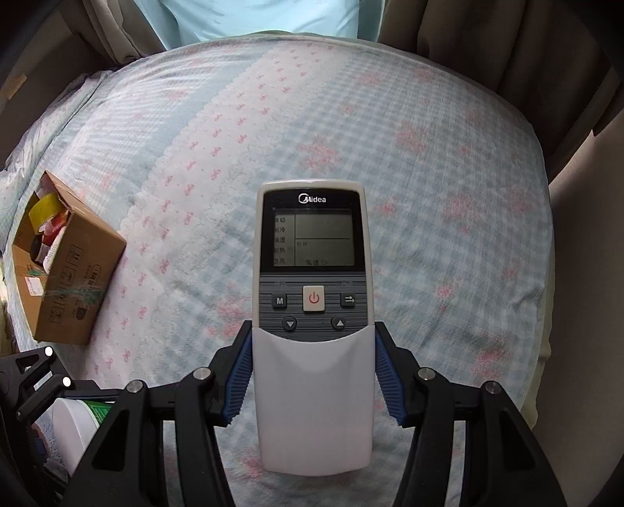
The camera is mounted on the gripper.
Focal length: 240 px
Find a remote control and give the pixel.
(x=312, y=312)
